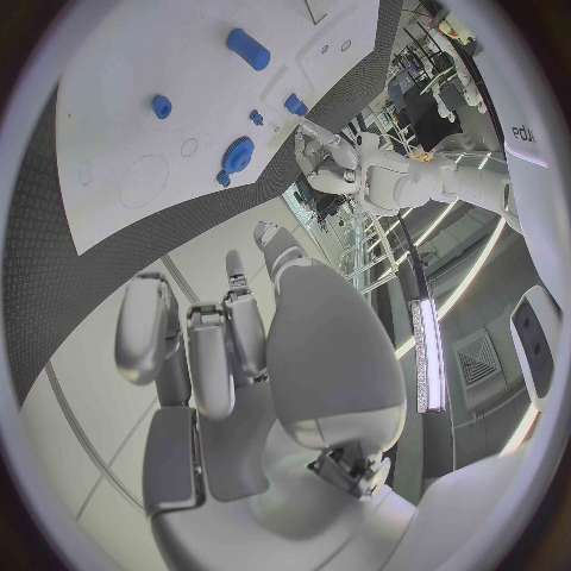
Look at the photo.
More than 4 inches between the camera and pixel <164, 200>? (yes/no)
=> Yes.
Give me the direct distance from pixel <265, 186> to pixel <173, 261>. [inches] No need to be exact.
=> Around 31 inches.
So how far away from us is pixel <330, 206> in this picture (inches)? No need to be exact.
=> Around 81 inches.
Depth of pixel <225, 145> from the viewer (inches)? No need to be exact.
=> Around 8 inches.
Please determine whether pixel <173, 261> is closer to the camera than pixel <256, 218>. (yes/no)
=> Yes.
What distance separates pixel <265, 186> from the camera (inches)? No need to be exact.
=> Around 20 inches.
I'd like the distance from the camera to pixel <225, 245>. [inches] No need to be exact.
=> Around 47 inches.
